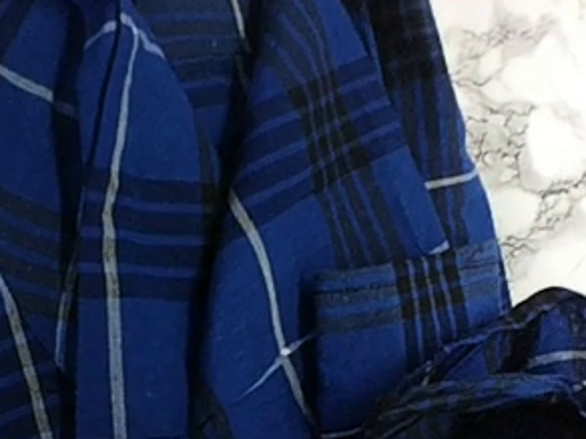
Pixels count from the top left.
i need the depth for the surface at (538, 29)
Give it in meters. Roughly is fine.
It's 0.40 meters away.
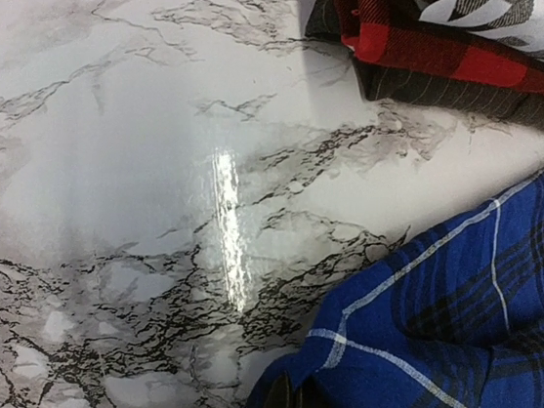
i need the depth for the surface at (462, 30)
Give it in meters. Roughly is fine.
It's 0.10 meters away.
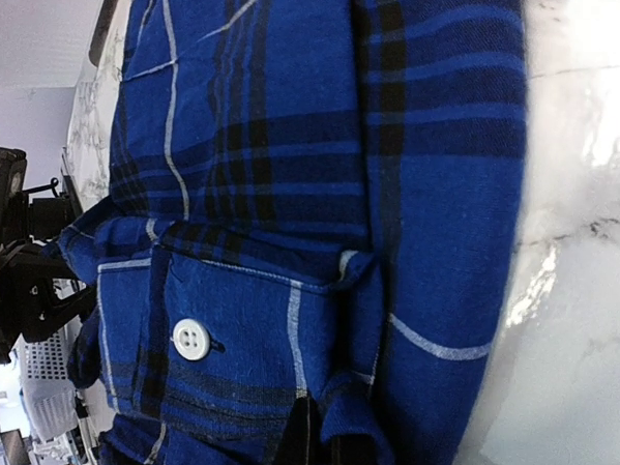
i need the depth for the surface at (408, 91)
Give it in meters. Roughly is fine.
It's 0.08 meters away.
